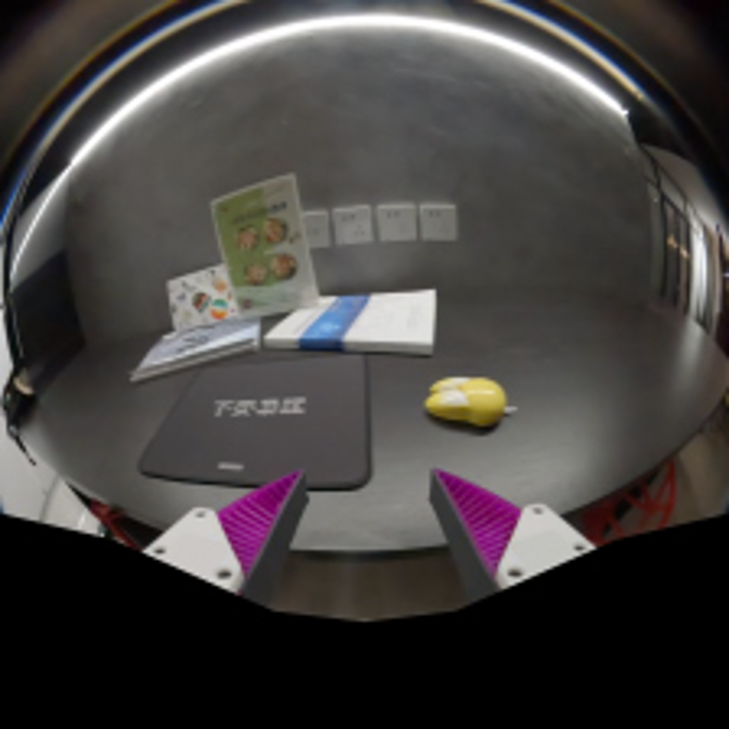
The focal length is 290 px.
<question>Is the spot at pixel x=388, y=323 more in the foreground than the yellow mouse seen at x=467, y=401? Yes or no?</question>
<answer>no</answer>
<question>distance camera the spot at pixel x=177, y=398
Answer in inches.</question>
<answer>15.3 inches</answer>
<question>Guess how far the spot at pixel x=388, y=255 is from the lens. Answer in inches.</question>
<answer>25.7 inches</answer>
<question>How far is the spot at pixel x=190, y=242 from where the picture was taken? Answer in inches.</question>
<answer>24.2 inches</answer>
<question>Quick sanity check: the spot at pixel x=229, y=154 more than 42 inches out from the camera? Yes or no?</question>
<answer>no</answer>
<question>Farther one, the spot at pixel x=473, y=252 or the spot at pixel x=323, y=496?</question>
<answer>the spot at pixel x=473, y=252</answer>
